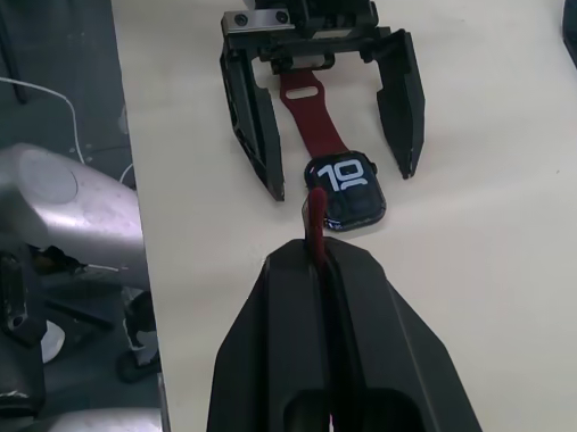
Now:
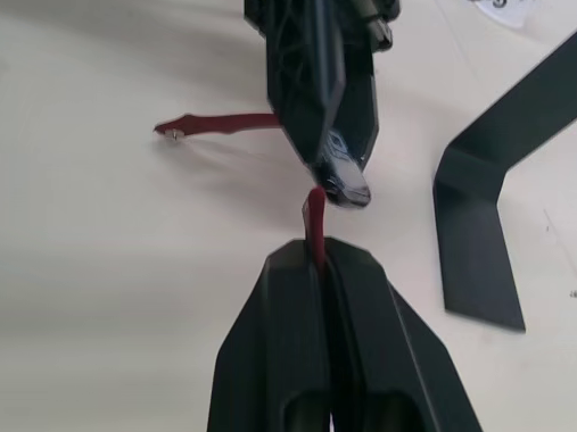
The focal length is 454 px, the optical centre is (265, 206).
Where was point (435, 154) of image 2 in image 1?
[555, 8]
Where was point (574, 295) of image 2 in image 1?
out of view
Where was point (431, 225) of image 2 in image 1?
[573, 73]
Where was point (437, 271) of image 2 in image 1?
out of view
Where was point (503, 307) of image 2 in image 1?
out of view
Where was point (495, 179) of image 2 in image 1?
out of view
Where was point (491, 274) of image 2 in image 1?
out of view
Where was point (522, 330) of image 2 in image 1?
out of view
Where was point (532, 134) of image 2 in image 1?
out of view
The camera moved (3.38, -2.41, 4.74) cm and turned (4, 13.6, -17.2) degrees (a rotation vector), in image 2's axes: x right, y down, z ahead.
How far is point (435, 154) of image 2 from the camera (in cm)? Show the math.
In image 1: (555, 8)
Lens distortion: small
Without the rotation = (555, 8) rotated by (-4, -13.6, 17.2) degrees = (451, 131)
Disparity in y = 131 - 154 = -23 px
Pixels from centre = 131 - 206 = -75 px
Depth = (focal length × move down - pixels from centre × move ahead) / disparity = (454 × (-2.41) - (-75) × 4.74) / (-23) = (-1094.14 - (-355.5)) / (-23) = -738.64 / (-23) = 32.1 cm
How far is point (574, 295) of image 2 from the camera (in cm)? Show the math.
In image 1: out of view, so can't triangulate
Depth by eye ≈ 29.2 cm
